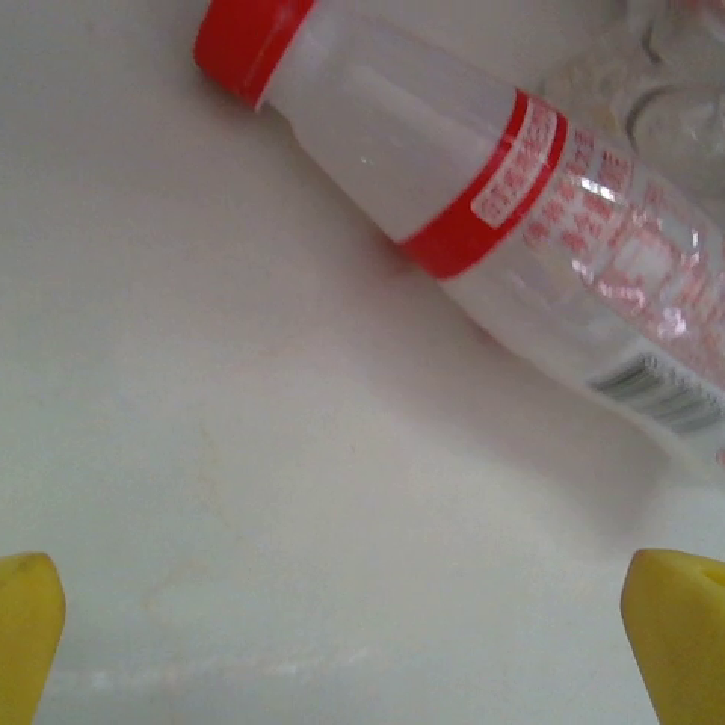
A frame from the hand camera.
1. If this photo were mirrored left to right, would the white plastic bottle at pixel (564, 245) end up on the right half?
No
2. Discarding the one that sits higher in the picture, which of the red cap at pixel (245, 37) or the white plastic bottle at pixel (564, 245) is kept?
The white plastic bottle
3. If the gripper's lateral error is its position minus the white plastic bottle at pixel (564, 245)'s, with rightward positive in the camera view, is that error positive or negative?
Negative
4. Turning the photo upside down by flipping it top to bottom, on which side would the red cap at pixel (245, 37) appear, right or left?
Left
